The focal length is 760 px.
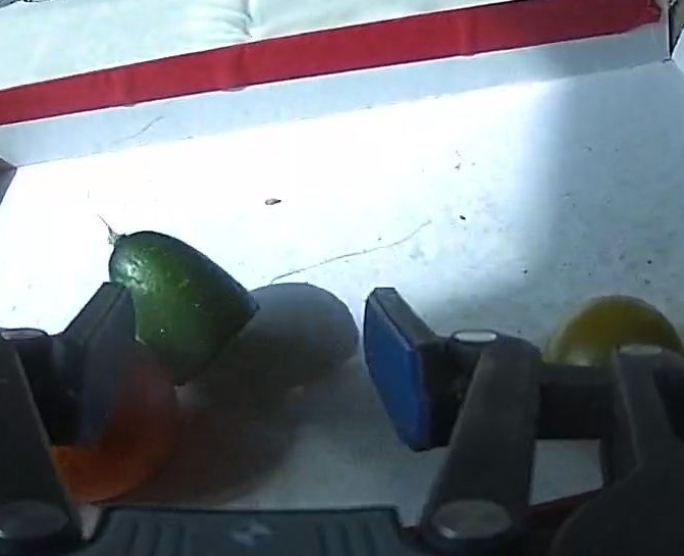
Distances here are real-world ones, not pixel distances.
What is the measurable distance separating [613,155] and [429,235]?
0.074 metres

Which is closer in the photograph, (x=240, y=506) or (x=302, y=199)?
(x=240, y=506)

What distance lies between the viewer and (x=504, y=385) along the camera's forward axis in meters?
0.093

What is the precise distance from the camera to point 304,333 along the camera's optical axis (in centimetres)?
21.2

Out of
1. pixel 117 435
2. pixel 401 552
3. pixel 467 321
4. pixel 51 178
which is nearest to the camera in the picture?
pixel 401 552

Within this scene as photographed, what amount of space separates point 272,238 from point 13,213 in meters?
0.102

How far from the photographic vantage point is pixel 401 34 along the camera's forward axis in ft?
0.887

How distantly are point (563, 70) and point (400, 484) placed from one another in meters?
0.180

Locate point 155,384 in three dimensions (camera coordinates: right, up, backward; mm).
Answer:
(-42, -25, -170)

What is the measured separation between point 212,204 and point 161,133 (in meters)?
0.045

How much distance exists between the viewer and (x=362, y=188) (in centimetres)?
25.3

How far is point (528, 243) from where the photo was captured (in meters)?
0.228

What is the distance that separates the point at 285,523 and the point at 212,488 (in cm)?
11.9

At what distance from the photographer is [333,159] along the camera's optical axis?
26.5 centimetres

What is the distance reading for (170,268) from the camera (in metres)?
0.186

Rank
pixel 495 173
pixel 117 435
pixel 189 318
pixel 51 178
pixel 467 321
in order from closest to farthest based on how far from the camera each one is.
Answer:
pixel 117 435 → pixel 189 318 → pixel 467 321 → pixel 495 173 → pixel 51 178

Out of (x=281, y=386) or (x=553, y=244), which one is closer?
(x=281, y=386)

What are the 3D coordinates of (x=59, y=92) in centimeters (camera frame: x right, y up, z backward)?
(-10.8, 6.9, -27.0)

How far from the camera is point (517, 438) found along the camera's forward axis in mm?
82

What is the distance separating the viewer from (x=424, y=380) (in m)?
0.113

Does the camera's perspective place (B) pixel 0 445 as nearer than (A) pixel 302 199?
Yes

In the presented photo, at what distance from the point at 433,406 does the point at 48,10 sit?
38.0 cm

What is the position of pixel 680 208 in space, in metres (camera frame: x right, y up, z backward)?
(0.110, 0.018, -0.228)
